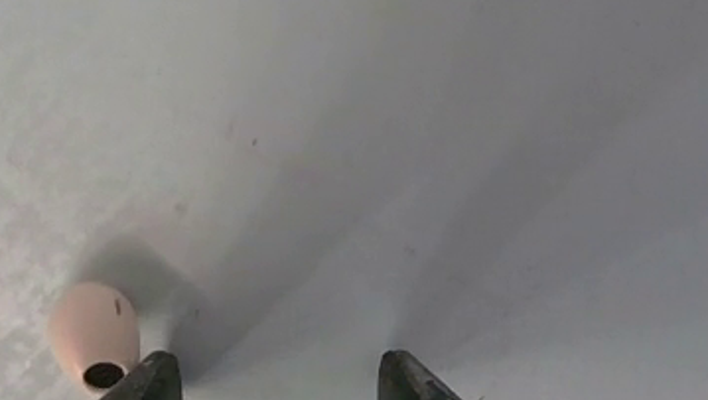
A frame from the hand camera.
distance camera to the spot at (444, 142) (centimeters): 13
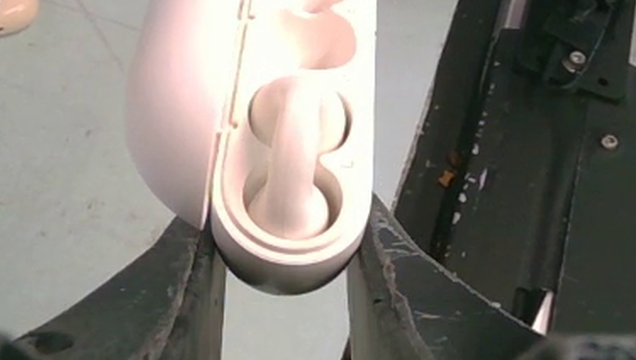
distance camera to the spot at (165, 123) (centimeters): 10
